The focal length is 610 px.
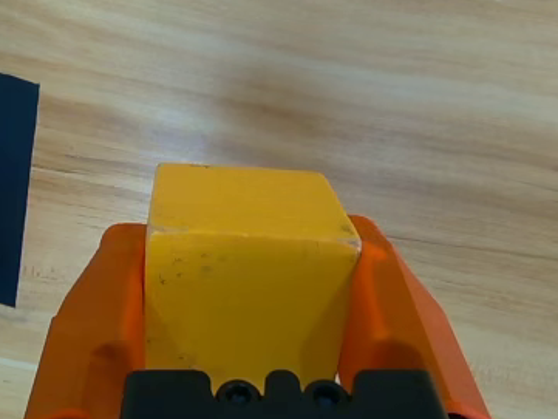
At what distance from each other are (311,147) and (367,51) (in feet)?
0.139

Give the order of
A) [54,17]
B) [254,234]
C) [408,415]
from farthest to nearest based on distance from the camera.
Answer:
[54,17]
[254,234]
[408,415]

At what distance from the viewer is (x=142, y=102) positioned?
23.9 cm

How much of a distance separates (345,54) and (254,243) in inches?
5.36

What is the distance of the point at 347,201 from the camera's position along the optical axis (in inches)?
9.95

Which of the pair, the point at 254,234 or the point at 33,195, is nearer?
the point at 254,234

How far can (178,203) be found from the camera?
0.420 ft

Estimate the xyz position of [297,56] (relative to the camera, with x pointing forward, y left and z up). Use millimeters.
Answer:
(235, -7, 59)

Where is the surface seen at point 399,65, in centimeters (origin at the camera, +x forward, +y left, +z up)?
(23.7, -4.6, 5.5)

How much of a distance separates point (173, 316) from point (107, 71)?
142mm

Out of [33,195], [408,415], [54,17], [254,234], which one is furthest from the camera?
[33,195]

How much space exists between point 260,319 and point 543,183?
6.61 inches

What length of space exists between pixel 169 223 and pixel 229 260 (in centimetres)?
1.4

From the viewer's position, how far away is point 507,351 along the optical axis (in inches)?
10.77

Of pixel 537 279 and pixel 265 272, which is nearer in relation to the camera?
pixel 265 272

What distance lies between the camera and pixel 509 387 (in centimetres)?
27.9

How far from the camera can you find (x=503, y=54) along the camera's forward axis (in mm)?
237

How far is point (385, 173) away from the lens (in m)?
0.249

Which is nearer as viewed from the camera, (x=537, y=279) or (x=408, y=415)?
(x=408, y=415)

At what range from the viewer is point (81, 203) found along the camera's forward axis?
251mm

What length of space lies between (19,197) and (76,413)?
188 millimetres

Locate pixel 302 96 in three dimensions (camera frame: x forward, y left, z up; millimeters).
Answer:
(240, -9, 44)

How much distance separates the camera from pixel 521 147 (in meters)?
0.247
